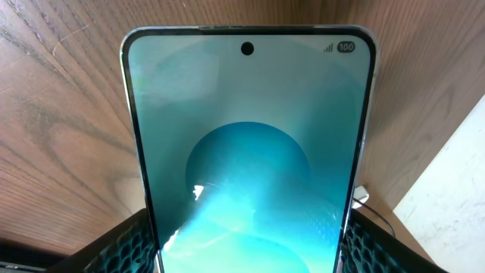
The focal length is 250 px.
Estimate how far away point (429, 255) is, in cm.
81.0
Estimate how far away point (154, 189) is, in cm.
8.3
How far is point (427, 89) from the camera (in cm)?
34.9
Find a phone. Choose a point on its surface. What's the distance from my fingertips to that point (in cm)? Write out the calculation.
Where the fingertips would meet: at (241, 223), depth: about 9.5 cm
Phone: at (248, 95), depth: about 7.1 cm
Forward = object depth - fingertip depth = 7.1 - 9.5 = -2.4 cm
Right of the fingertips: about 0.2 cm
Down from the fingertips: about -4.5 cm
Total distance = sqrt(forward^2 + right^2 + down^2) = sqrt((-2.4)^2 + 0.2^2 + (-4.5)^2) = 5.1 cm
